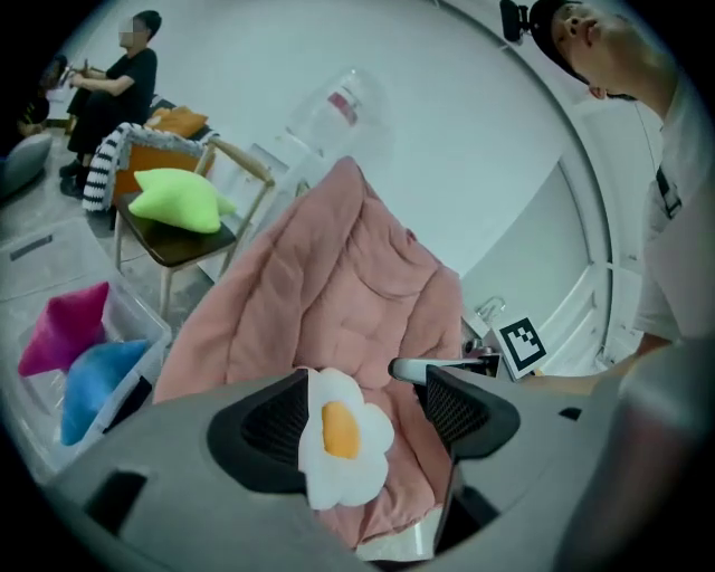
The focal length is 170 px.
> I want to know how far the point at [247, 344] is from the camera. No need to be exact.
7 inches
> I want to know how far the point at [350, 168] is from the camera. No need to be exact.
15 inches
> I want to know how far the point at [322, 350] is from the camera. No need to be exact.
15 inches
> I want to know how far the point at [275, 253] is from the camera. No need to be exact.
9 inches
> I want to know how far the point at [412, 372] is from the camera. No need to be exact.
6 inches
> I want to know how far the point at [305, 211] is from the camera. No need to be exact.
11 inches
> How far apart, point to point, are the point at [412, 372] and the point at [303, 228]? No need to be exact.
10 inches
